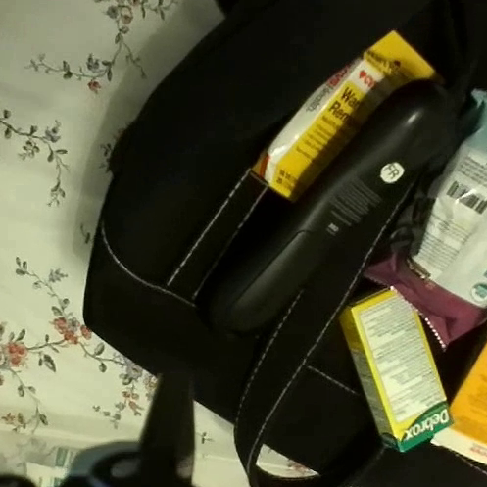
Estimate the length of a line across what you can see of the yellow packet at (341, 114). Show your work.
Actual size ≈ 11.9 cm
Endpoints: (265, 182), (413, 50)
Size in the image = √((413 - 265)² + (182 - 50)²) = 198 px
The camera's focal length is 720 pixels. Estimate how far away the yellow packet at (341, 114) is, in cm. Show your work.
Distance = focal length × actual size / size in the image = 720 × 11.9 / 198 = 43.3 cm
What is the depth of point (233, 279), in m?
0.429
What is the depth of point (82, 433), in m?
0.589
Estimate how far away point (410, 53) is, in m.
0.422
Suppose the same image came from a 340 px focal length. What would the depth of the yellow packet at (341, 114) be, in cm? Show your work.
Distance = focal length × actual size / size in the image = 340 × 11.9 / 198 = 20.4 cm
